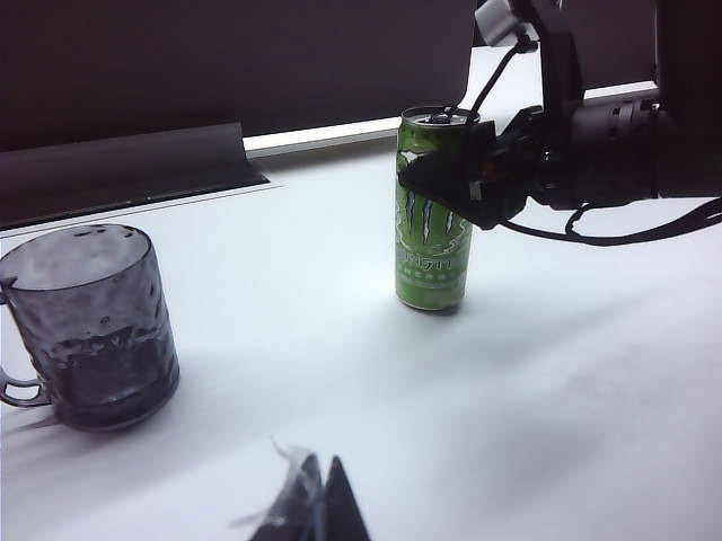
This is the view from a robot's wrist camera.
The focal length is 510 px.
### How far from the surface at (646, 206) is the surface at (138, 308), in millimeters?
541 millimeters

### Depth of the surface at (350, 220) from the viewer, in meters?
0.548 meters

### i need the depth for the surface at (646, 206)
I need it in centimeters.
58.2 centimeters

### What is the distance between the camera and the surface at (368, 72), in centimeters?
76.2 centimeters

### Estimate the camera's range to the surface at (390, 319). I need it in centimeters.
39.2 centimeters

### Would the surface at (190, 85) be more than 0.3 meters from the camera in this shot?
yep

